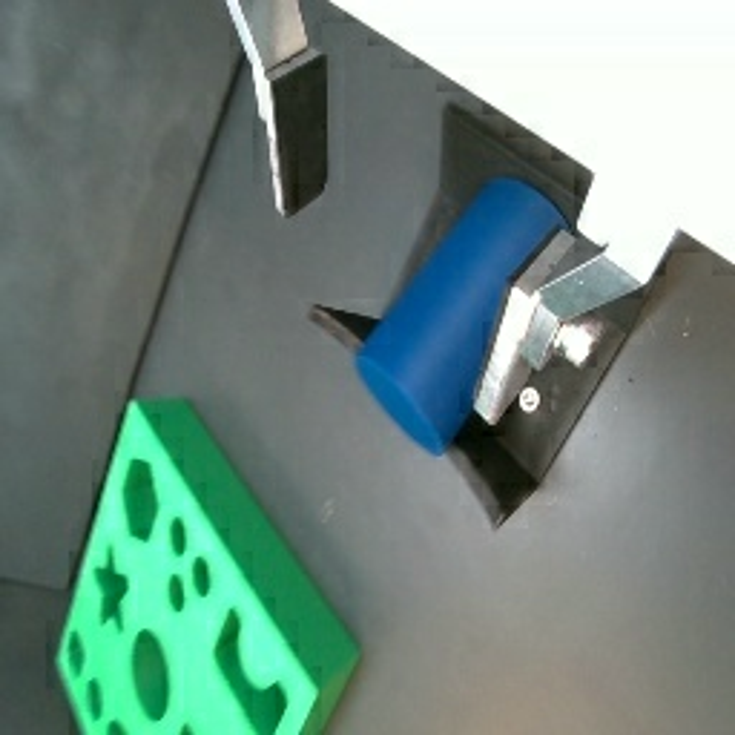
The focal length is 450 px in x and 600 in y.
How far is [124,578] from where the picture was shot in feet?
1.348

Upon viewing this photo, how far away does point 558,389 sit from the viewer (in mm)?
231

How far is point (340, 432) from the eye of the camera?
31.3 centimetres

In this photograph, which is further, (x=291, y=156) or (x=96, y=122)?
(x=96, y=122)

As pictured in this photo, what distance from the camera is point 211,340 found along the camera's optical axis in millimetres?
388

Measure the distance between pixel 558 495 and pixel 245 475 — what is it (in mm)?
234

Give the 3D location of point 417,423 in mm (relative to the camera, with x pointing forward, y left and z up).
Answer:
(192, -25, -17)

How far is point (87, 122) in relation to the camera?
361 millimetres

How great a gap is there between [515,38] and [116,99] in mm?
384

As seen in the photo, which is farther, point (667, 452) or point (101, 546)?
point (101, 546)

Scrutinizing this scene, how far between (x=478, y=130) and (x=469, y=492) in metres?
0.149

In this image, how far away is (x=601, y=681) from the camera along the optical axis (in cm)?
22.5

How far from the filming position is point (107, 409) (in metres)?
0.448

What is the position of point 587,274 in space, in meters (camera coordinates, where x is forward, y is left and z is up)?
(0.098, -0.050, 0.016)

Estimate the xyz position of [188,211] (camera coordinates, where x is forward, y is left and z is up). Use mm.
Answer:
(405, 154, 108)

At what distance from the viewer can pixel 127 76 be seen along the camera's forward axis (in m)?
0.354

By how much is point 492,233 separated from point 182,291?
11.90 inches

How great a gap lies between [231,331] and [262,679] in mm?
199

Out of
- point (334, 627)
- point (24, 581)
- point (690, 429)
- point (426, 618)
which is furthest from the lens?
point (24, 581)

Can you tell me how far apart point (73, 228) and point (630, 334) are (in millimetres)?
424

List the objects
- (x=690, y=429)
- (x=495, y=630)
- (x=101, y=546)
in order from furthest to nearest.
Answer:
1. (x=101, y=546)
2. (x=495, y=630)
3. (x=690, y=429)

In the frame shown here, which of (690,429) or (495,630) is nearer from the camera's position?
(690,429)

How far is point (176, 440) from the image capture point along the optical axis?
358 mm
